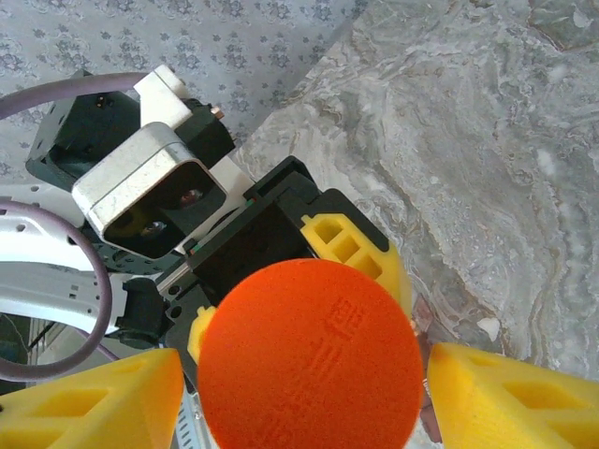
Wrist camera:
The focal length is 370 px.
Q1. what depth is the orange cap seen at 309,361 at
Reply in plain English.
A1. I'd say 7.6 cm.

Q2. How far does the surface at 213,371 lie from the point of view of this shot? Reply in plain English.
A2. Around 7.6 cm.

Q3. Compute the depth of the surface at 243,24 in camera coordinates. Reply in plain English.
A3. About 63.8 cm from the camera.

Q4. Say how far the orange cap seen at 309,361 is from the surface at 206,206. Reply in plain English.
A4. Somewhere around 8.9 cm.

Q5. Is the surface at 442,199 further back in the scene than the surface at 206,206? Reply YES or NO.
A5. YES.

Q6. How far does the camera sit from the surface at 288,48? Reply in plain English.
A6. Approximately 70.0 cm.

